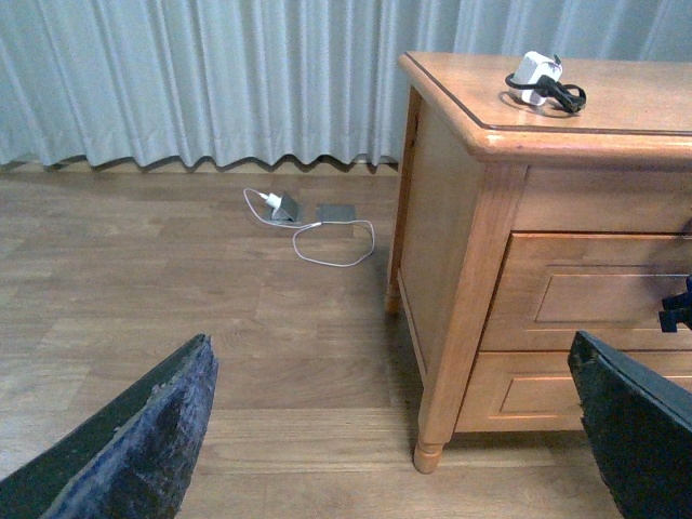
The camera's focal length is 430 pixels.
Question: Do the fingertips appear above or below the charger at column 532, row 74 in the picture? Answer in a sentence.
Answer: In the picture, the fingertips are below the charger at column 532, row 74.

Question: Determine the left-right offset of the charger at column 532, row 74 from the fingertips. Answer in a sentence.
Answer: The lateral offset of the charger at column 532, row 74 from the gripper fingertips is 6.1 inches to the right.

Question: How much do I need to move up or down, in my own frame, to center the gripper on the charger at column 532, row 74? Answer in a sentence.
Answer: Looking through the wrist camera, the vertical separation between the gripper's forward line and the charger at column 532, row 74 is 1.1 inches up.

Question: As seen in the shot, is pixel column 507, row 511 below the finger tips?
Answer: Yes.

